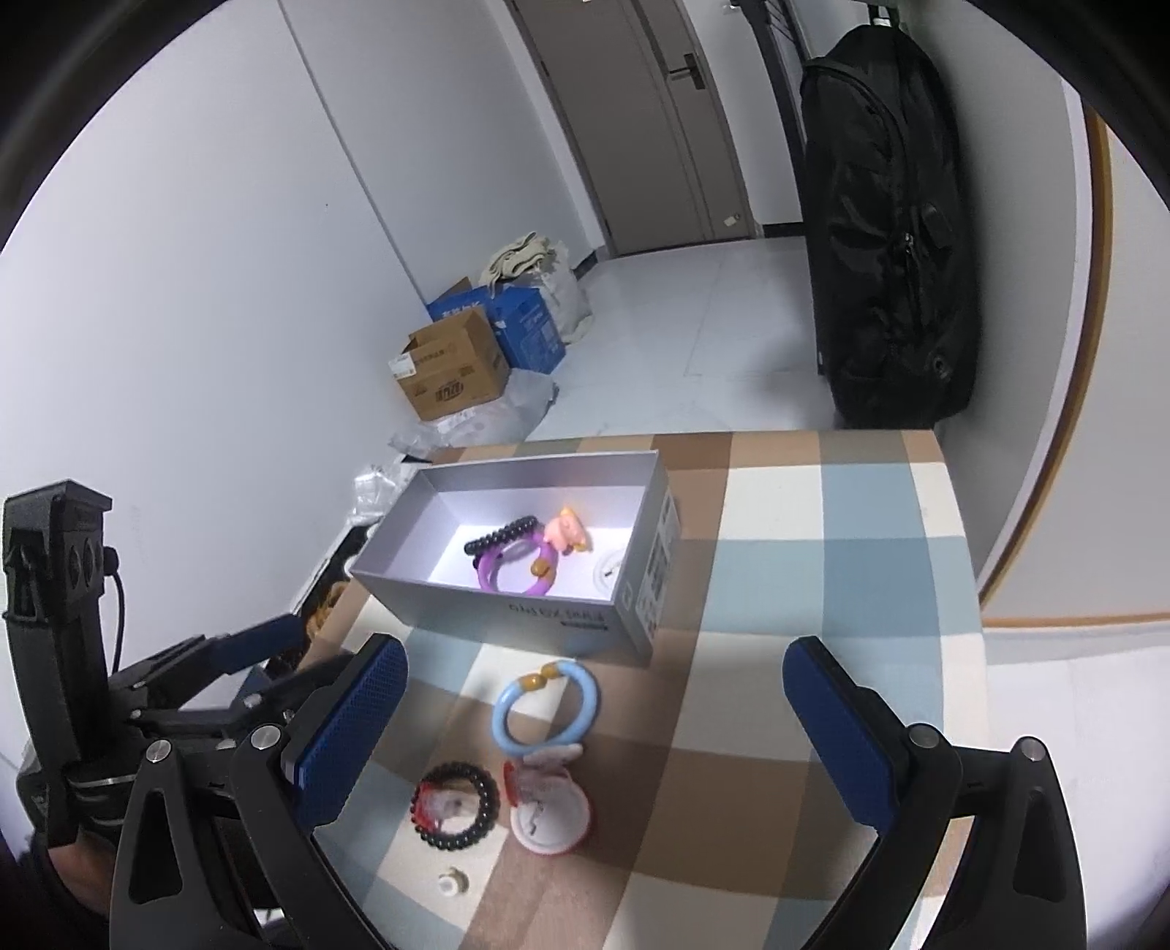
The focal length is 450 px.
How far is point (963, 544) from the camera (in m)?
0.188
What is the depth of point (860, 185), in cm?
24.7
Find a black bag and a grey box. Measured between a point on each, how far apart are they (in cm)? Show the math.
Black bag: pixel (891, 259), depth ~ 27.9 cm
Grey box: pixel (412, 565), depth ~ 29.7 cm
Difference across the image ~ 45.6 cm
Depth difference = 29.7 - 27.9 = 1.8 cm
Total distance = sqrt(difference across the image**2 + depth difference**2) = sqrt(45.6**2 + 1.8**2) = 45.6 cm
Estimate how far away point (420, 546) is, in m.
0.306
